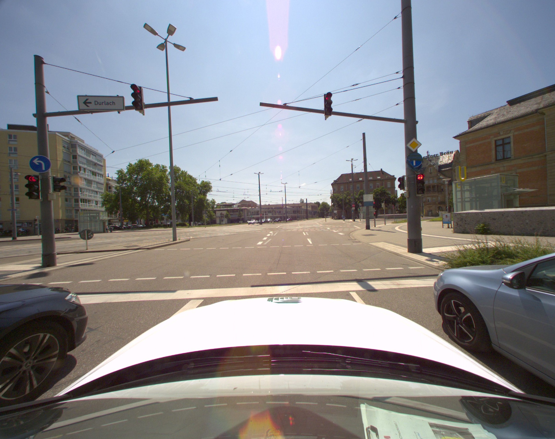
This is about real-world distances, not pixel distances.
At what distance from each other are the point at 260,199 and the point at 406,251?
160 feet

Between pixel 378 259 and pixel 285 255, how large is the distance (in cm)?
354

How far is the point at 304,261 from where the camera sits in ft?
24.2

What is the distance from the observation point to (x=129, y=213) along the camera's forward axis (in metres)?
52.9

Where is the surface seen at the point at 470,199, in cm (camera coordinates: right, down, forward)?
(1735, -171, 1903)

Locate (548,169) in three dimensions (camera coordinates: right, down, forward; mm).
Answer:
(25895, -4617, 20099)

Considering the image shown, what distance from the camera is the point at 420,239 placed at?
1206 centimetres

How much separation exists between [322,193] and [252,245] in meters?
25.4

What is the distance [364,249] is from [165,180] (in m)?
68.3

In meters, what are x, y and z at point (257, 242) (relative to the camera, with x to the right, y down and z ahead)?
(-1.57, 1.61, 13.91)

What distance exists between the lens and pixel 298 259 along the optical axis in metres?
7.82

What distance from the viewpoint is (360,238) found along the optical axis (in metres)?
14.6

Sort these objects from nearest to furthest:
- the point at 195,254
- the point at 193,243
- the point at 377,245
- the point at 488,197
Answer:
the point at 195,254, the point at 377,245, the point at 193,243, the point at 488,197

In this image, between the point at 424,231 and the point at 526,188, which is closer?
the point at 424,231

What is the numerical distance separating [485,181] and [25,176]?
261 ft

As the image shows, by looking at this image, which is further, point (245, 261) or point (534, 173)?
point (534, 173)

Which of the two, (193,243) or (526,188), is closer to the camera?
(193,243)

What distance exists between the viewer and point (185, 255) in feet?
30.0

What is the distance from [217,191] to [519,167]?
34.8 metres

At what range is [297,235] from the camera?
61.4 ft

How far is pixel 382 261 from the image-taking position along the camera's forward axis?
23.6 ft

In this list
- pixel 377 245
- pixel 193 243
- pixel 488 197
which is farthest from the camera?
pixel 488 197

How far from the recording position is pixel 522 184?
22159mm
